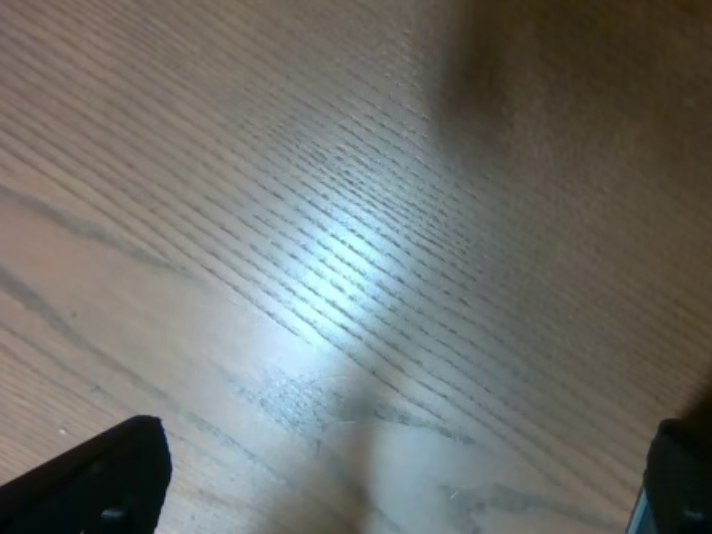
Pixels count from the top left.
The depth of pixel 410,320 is 21.6cm.
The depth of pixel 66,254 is 24.1cm.
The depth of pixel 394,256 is 20.7cm.
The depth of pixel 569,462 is 22.3cm.
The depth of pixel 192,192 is 21.7cm.
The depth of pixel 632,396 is 20.6cm.
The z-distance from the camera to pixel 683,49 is 16.0cm.
